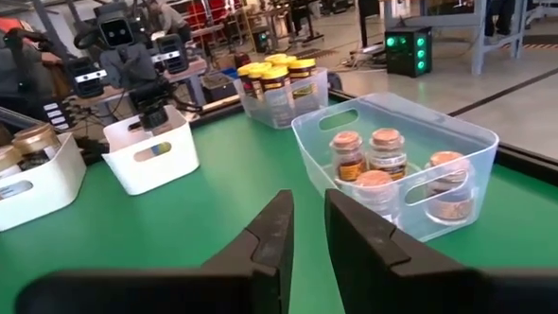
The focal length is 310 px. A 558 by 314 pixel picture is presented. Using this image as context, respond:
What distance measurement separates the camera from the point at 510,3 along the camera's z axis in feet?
10.06

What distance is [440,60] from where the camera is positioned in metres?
3.48

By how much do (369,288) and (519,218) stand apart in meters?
0.31

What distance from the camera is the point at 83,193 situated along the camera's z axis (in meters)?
0.57

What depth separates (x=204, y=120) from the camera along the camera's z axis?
778 mm

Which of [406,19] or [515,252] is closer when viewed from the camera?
[515,252]

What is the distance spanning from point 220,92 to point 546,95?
8.635 feet

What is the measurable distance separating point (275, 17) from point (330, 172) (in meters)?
4.45

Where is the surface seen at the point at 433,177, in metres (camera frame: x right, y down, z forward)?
(0.130, 0.017, 0.260)

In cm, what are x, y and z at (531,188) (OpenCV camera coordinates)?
(26.9, 3.4, 32.9)

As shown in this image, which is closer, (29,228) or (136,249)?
(136,249)

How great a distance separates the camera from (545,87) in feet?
7.56

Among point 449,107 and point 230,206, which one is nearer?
point 230,206

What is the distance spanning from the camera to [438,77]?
9.878ft

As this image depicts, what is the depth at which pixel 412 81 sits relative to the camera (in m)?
3.07

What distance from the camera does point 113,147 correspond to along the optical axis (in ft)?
2.09

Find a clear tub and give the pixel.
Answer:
[465,136]

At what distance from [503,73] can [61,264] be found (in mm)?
3385
